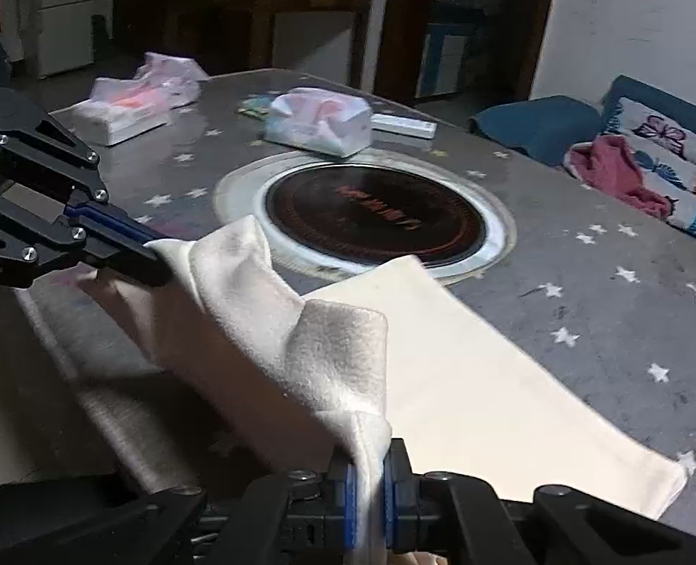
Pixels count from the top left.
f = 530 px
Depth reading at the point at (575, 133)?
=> 1.565 m
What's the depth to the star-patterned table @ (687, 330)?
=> 0.426 m
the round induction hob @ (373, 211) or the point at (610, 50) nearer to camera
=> the round induction hob @ (373, 211)
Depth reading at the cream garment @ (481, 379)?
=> 0.336 m
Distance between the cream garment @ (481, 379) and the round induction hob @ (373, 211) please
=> 0.255 m
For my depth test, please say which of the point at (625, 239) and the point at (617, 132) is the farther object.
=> the point at (617, 132)
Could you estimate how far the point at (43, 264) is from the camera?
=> 0.195 m
